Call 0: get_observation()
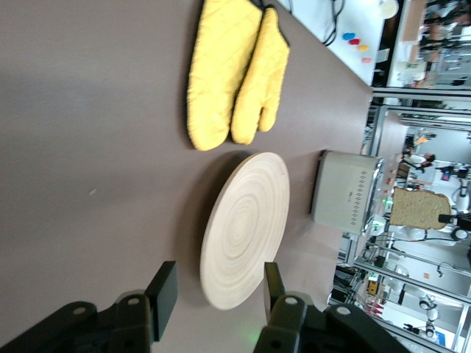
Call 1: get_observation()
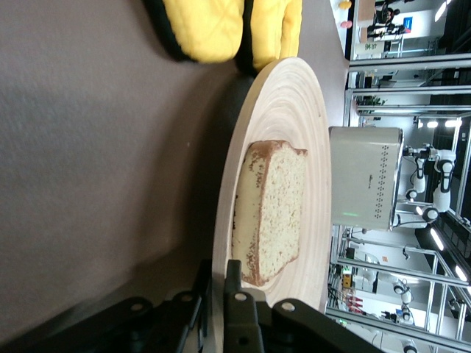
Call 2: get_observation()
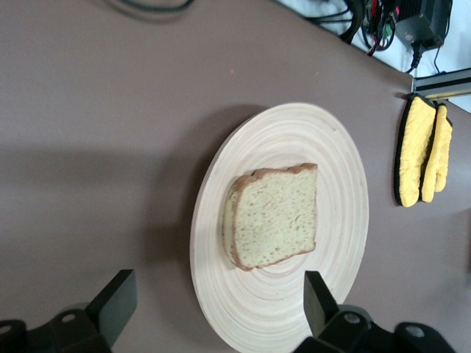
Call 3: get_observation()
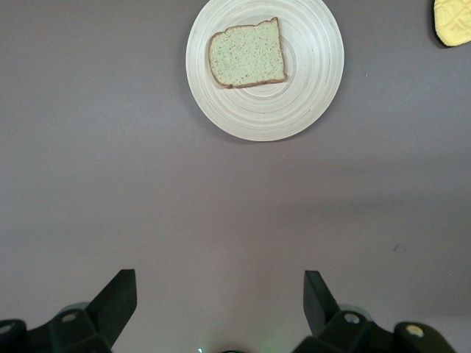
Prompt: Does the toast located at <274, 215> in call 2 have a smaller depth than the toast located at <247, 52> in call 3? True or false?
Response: true

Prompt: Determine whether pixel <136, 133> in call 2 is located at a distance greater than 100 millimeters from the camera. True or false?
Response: true

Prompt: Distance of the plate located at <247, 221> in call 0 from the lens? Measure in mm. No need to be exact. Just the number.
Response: 568

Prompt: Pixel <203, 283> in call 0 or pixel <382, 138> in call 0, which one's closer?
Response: pixel <203, 283> in call 0

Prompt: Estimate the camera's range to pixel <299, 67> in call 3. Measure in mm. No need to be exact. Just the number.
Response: 562

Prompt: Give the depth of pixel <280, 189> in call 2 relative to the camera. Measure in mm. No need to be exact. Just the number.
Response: 327

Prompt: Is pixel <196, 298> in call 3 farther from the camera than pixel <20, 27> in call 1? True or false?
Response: true

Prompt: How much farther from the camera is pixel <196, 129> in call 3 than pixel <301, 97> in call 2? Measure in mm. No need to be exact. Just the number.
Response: 206

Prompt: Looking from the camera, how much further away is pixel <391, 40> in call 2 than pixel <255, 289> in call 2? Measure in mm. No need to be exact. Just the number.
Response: 219

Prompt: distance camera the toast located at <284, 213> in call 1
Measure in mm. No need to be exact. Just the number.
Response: 225

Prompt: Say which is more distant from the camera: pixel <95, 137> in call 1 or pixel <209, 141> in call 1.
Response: pixel <209, 141> in call 1

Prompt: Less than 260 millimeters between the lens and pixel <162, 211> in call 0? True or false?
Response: false

